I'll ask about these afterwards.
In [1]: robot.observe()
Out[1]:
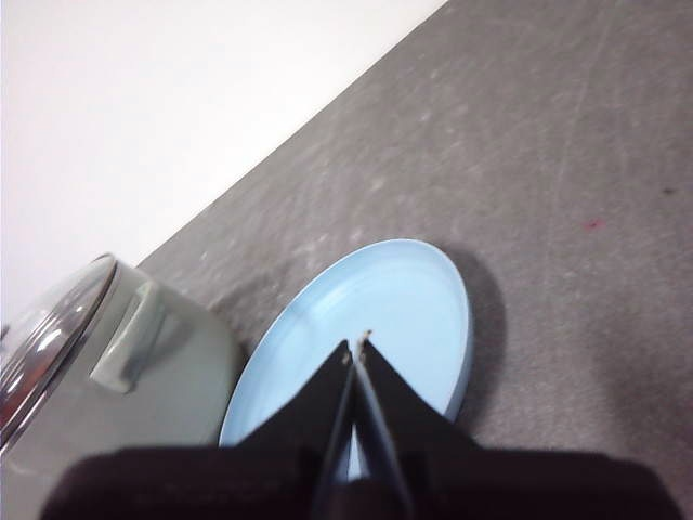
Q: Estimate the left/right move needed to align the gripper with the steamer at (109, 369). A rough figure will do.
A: 146 millimetres to the left
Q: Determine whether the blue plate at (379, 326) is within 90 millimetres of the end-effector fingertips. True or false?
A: false
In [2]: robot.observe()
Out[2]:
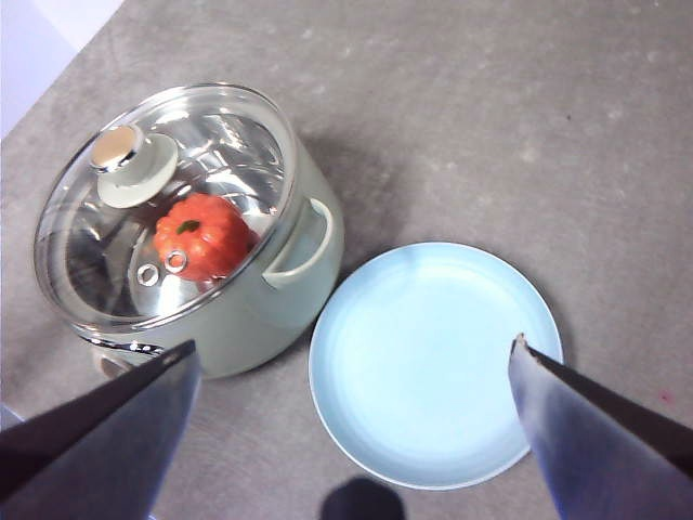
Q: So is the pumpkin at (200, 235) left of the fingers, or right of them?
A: left
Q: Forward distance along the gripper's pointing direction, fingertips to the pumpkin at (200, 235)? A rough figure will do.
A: 272 millimetres
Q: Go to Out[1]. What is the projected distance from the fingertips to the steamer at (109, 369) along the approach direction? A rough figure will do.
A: 134 millimetres
